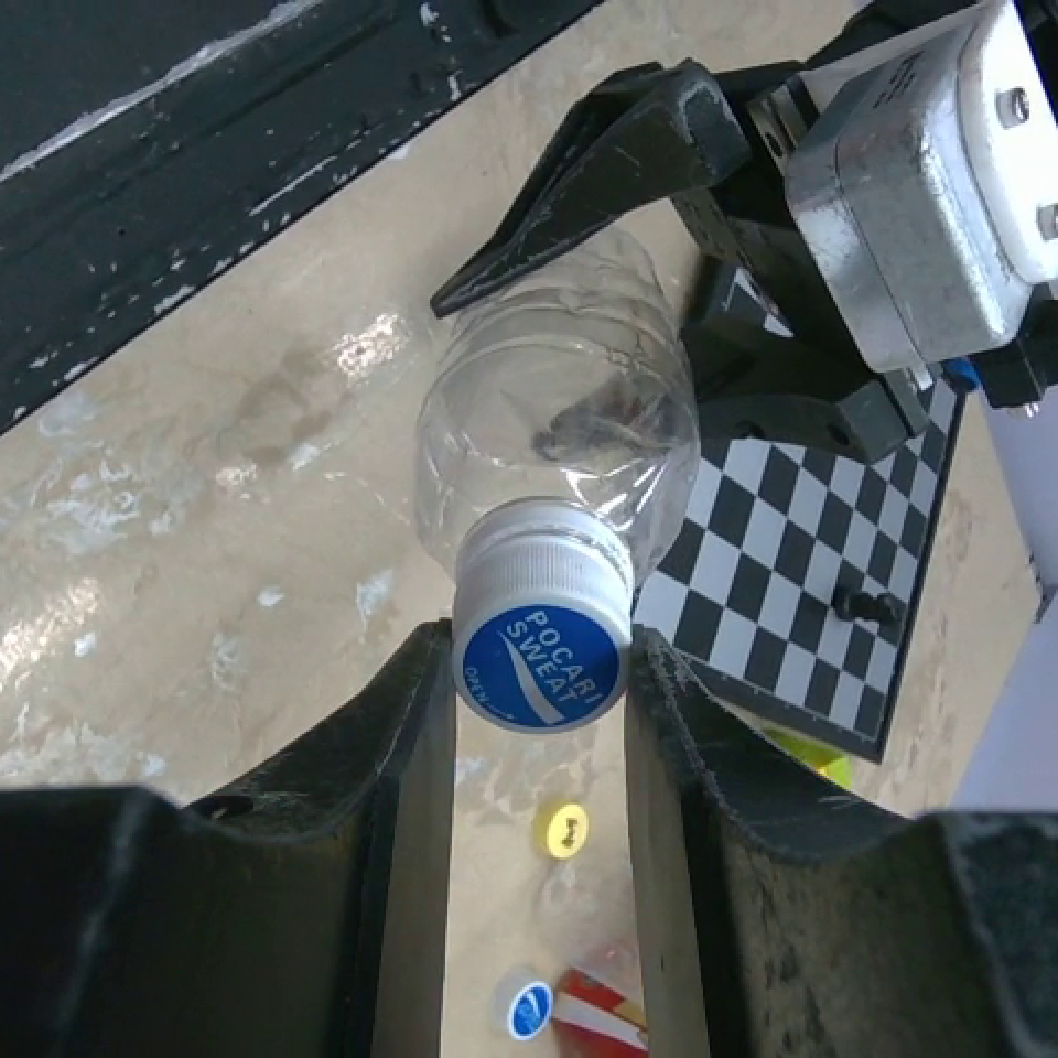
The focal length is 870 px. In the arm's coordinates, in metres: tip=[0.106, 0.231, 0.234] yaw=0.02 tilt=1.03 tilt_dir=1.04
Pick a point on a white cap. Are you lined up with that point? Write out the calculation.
White cap: pixel (545, 578)
Spot straight below the gripper: (542, 646)
Error right in the picture: about -0.009 m
Error up in the picture: about 0.013 m
Picture right, in the arm's axes = (cos(yaw), sin(yaw)) = (cos(0.02), sin(0.02)) = (1.000, 0.020)
Picture up, in the arm's axes = (-sin(yaw), cos(yaw)) = (-0.020, 1.000)
Move = error right * picture right + error up * picture up = -0.009 * (1.000, 0.020) + 0.013 * (-0.020, 1.000) = (-0.009, 0.013) m
New position = tip + move = (0.106, 0.231) + (-0.009, 0.013) = (0.097, 0.244) m
Distance to move = sqrt((-0.009)^2 + 0.013^2) = 0.016 m
Lined up (within 0.02 m)? 0.016 < 0.02, so yes
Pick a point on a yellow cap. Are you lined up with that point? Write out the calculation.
Yellow cap: pixel (565, 821)
Spot straight below the gripper: (542, 646)
Error right in the picture: about 0.200 m
Error up in the picture: about -0.145 m
Picture right, in the arm's axes = (cos(yaw), sin(yaw)) = (cos(0.02), sin(0.02)) = (1.000, 0.020)
Picture up, in the arm's axes = (-sin(yaw), cos(yaw)) = (-0.020, 1.000)
Move = error right * picture right + error up * picture up = 0.200 * (1.000, 0.020) + (-0.145) * (-0.020, 1.000) = (0.203, -0.141) m
New position = tip + move = (0.106, 0.231) + (0.203, -0.141) = (0.309, 0.090) m
Distance to move = sqrt(0.203^2 + (-0.141)^2) = 0.247 m
Lined up (within 0.02 m)? 0.247 >= 0.02, so no
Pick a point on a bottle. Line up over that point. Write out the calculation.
Bottle: pixel (556, 428)
Spot straight below the gripper: (542, 646)
Error right in the picture: about 0.018 m
Error up in the picture: about 0.039 m
Picture right, in the arm's axes = (cos(yaw), sin(yaw)) = (cos(0.02), sin(0.02)) = (1.000, 0.020)
Picture up, in the arm's axes = (-sin(yaw), cos(yaw)) = (-0.020, 1.000)
Move = error right * picture right + error up * picture up = 0.018 * (1.000, 0.020) + 0.039 * (-0.020, 1.000) = (0.017, 0.039) m
New position = tip + move = (0.106, 0.231) + (0.017, 0.039) = (0.123, 0.270) m
Distance to move = sqrt(0.017^2 + 0.039^2) = 0.043 m
Lined up before moving (within 0.02 m)? 0.043 >= 0.02, so no
